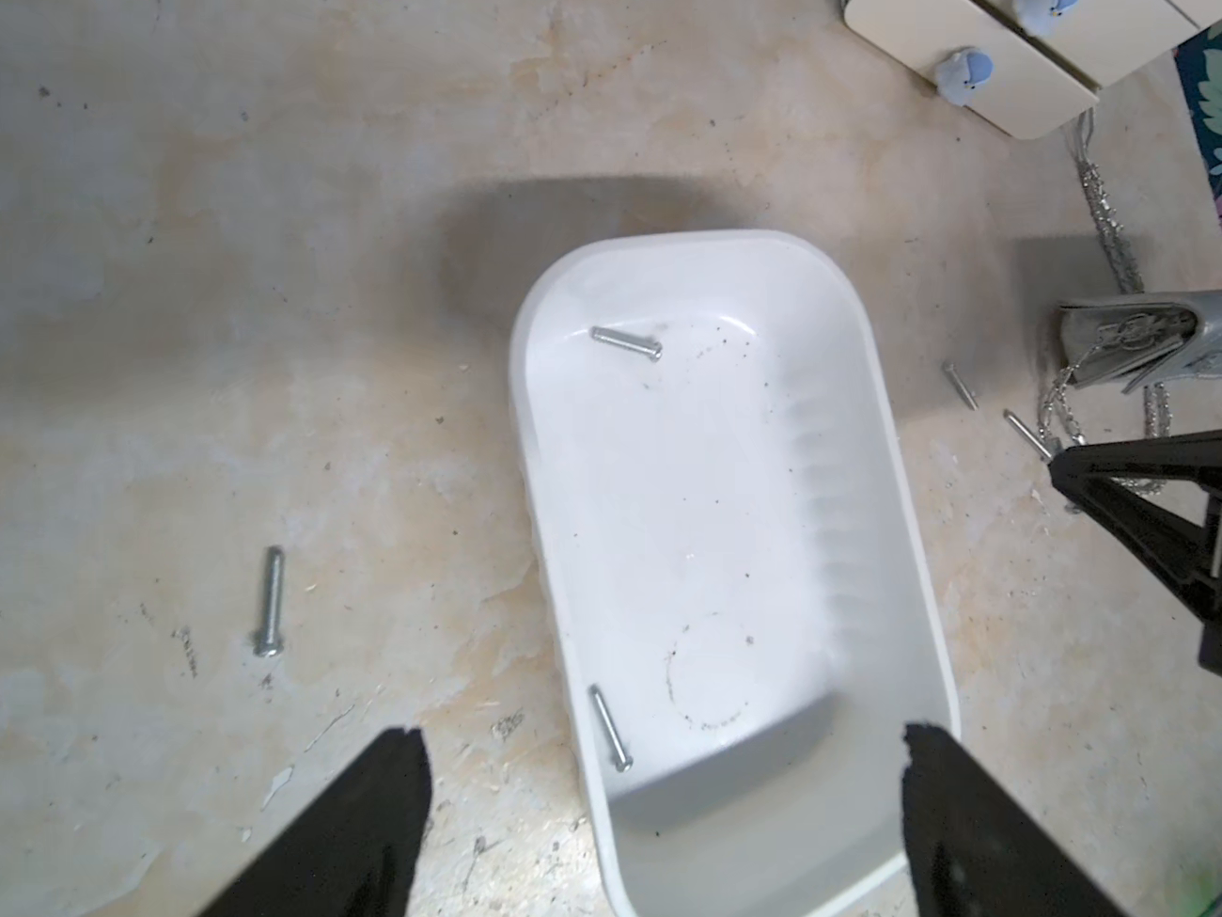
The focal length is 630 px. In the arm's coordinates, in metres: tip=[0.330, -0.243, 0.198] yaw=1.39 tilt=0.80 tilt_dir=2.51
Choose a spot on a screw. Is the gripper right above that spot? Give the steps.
Screw: pixel (269, 644)
Going straight down, the gripper lands at: (502, 629)
Gap right in the picture ≈ -0.081 m
Gap up in the picture ≈ -0.001 m
Picture right, in the arm's axes = (cos(yaw), sin(yaw)) = (cos(1.39), sin(1.39)) = (0.180, 0.984)
Picture up, in the arm's axes = (-sin(yaw), cos(yaw)) = (-0.984, 0.180)
Move = gap right × picture right + gap up × picture up = -0.081 × (0.180, 0.984) + (-0.001) × (-0.984, 0.180) = (-0.014, -0.080) m
Goal = tip + move = (0.330, -0.243) + (-0.014, -0.080) = (0.316, -0.323) m
Distance to move = √((-0.014)² + (-0.080)²) = 0.081 m
Lined up (within 0.02 m)? 0.081 ≥ 0.02, so no
